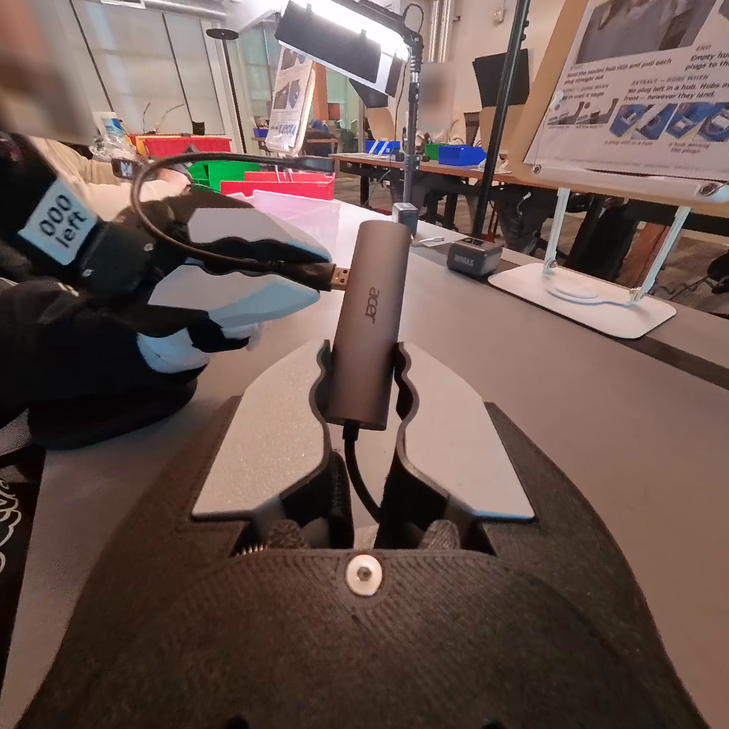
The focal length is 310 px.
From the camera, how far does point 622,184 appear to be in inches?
13.90

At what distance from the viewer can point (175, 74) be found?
16.342 feet

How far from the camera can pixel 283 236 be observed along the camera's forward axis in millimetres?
158

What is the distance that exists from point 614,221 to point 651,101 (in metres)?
1.836

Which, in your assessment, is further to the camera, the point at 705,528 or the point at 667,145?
the point at 667,145

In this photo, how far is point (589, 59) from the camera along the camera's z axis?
0.377m

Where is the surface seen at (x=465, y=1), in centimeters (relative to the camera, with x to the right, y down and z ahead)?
(139.1, -501.2, 422.1)

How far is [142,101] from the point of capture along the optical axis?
191.98 inches

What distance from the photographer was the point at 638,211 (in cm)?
131.7

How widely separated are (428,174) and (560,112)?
2095mm

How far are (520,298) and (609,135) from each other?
208mm

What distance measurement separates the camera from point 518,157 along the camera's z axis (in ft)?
1.518

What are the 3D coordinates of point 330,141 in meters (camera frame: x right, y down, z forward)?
(-0.420, -2.784, 3.824)

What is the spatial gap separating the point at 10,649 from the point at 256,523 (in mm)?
208

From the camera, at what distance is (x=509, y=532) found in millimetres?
60

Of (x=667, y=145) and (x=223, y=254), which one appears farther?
(x=667, y=145)

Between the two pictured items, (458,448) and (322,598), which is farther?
(458,448)

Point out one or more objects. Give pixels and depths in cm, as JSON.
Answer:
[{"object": "plug", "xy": [315, 272], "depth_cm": 15.7}, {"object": "small black box", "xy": [473, 258], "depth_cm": 51.3}, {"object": "grey hub", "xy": [371, 311], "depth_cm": 14.0}, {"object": "grey worktop", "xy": [552, 414], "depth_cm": 28.1}]
